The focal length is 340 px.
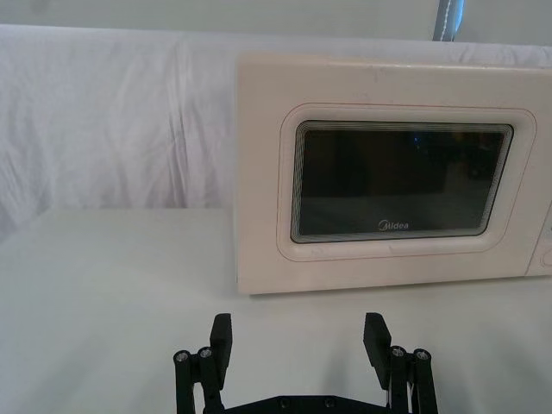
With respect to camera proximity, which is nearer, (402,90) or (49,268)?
(402,90)

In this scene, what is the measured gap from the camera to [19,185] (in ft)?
2.17

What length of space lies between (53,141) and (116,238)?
268 mm

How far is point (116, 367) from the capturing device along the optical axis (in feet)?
1.00

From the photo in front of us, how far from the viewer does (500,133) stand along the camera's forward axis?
34.8 cm

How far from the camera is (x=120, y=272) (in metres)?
0.44

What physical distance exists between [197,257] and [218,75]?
0.34 m

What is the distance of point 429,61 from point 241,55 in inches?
6.73

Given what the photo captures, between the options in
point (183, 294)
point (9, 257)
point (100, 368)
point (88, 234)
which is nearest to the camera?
point (100, 368)

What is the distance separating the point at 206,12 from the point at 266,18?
141 mm

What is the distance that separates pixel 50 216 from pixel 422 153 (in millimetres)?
593

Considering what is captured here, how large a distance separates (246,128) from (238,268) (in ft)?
0.48

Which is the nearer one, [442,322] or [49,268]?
[442,322]

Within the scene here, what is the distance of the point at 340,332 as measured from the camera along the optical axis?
0.35 meters

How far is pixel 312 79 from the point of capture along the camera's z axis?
29.1 cm

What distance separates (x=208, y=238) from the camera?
20.96 inches

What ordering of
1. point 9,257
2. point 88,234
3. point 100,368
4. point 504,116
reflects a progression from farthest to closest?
point 88,234 > point 9,257 > point 504,116 > point 100,368

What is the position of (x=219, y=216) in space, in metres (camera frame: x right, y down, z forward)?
(-0.104, 0.016, 0.607)

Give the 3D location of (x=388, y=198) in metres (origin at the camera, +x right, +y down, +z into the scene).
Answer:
(0.117, -0.010, 0.361)

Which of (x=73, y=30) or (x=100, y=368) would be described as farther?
(x=73, y=30)

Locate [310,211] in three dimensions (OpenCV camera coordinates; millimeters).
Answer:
(33, 4, 351)

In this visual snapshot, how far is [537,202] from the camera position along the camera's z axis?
1.262 ft

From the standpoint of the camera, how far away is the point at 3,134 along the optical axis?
62.6 centimetres
